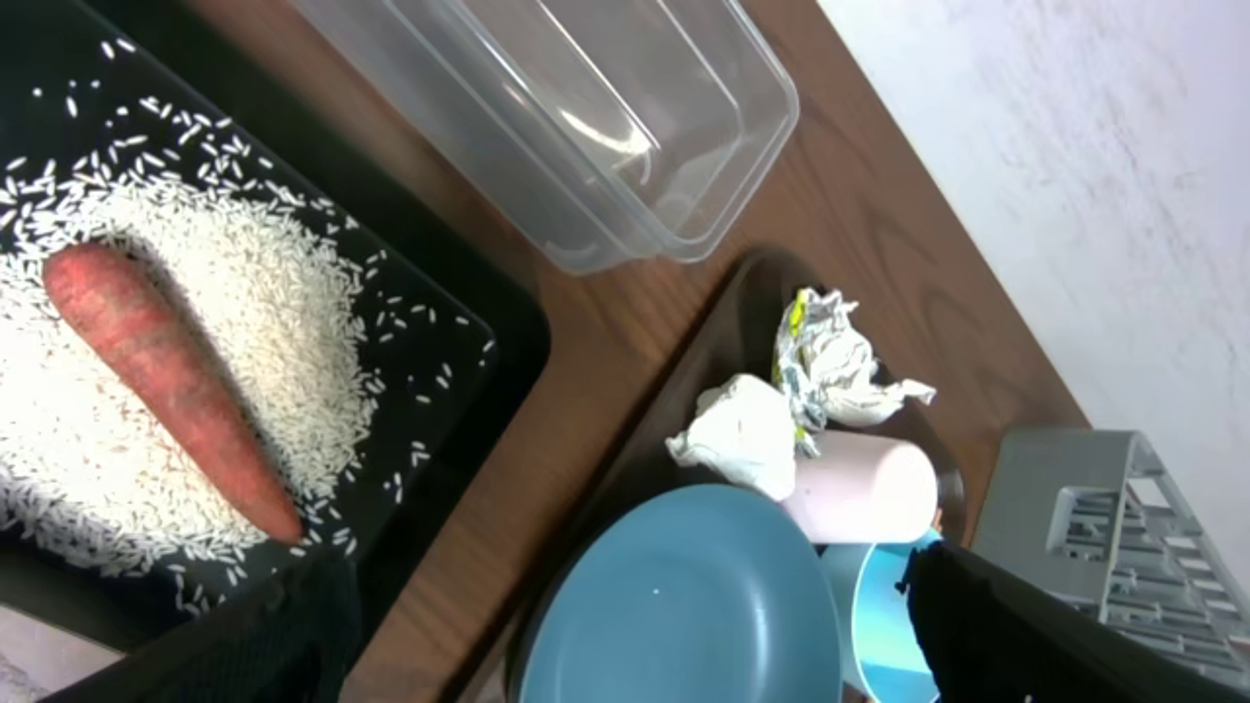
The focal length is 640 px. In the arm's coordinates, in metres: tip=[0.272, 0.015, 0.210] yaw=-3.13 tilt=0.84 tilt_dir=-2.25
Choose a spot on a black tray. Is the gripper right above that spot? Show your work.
Black tray: at (49, 47)
Spot straight below the gripper: (334, 492)
Offset right in the picture: about -0.110 m
Offset up in the picture: about 0.165 m
Picture right, in the arm's axes = (cos(yaw), sin(yaw)) = (cos(-3.13), sin(-3.13)) = (-1.000, -0.012)
Picture up, in the arm's axes = (-sin(yaw), cos(yaw)) = (0.012, -1.000)
Move = offset right * picture right + offset up * picture up = -0.110 * (-1.000, -0.012) + 0.165 * (0.012, -1.000) = (0.112, -0.164) m
New position = tip + move = (0.272, 0.015) + (0.112, -0.164) = (0.384, -0.149) m
Distance to move = sqrt(0.112^2 + (-0.164)^2) = 0.199 m
Lined up (within 0.02 m)? 0.199 >= 0.02, so no
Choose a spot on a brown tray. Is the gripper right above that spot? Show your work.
Brown tray: at (731, 344)
Spot straight below the gripper: (334, 492)
Offset right in the picture: about 0.227 m
Offset up in the picture: about 0.086 m
Picture right, in the arm's axes = (cos(yaw), sin(yaw)) = (cos(-3.13), sin(-3.13)) = (-1.000, -0.012)
Picture up, in the arm's axes = (-sin(yaw), cos(yaw)) = (0.012, -1.000)
Move = offset right * picture right + offset up * picture up = 0.227 * (-1.000, -0.012) + 0.086 * (0.012, -1.000) = (-0.226, -0.089) m
New position = tip + move = (0.272, 0.015) + (-0.226, -0.089) = (0.046, -0.074) m
Distance to move = sqrt((-0.226)^2 + (-0.089)^2) = 0.243 m
Lined up (within 0.02 m)? 0.243 >= 0.02, so no
